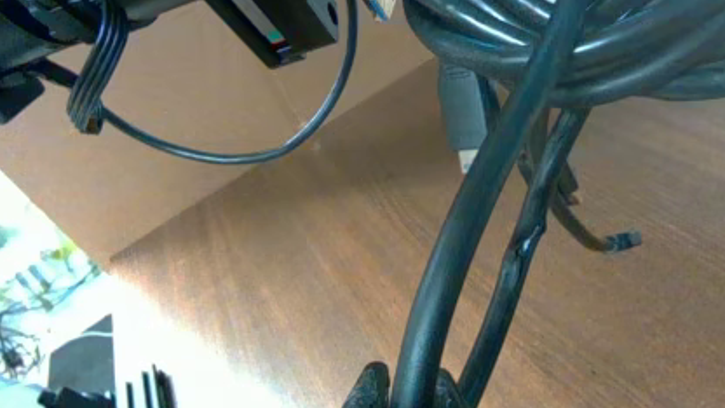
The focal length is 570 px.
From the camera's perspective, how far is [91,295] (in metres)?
2.447

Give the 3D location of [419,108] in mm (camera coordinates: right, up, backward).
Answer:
(94, 155, -920)

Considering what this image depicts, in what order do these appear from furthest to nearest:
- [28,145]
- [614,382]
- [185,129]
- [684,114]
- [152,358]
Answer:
[185,129] > [28,145] > [152,358] > [684,114] > [614,382]

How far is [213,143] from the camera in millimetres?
962

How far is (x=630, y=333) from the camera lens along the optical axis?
45.6 cm

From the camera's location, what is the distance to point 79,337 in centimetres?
235.9

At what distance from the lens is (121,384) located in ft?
2.283

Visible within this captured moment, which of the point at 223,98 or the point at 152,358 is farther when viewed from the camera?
the point at 223,98

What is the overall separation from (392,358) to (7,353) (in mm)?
2563

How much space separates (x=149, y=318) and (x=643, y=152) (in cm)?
66.1

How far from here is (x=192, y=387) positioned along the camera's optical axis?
0.640 m

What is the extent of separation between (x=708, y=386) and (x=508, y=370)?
0.509 feet

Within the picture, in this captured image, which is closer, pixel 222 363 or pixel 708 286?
pixel 708 286

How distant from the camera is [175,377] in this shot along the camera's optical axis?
66.7 centimetres

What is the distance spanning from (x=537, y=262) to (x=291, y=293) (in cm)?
29.6

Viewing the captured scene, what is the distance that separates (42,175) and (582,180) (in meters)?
0.765

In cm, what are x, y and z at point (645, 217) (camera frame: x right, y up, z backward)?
(28.4, -1.3, -54.4)

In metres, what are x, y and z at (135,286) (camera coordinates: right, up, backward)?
(-0.331, -0.121, -0.863)

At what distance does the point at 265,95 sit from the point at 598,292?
65.0cm

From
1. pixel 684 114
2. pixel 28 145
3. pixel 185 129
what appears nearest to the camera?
pixel 684 114

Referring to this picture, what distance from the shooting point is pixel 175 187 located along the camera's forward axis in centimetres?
96.5

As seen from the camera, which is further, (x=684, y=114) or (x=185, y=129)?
(x=185, y=129)

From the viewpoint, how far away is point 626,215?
0.557m
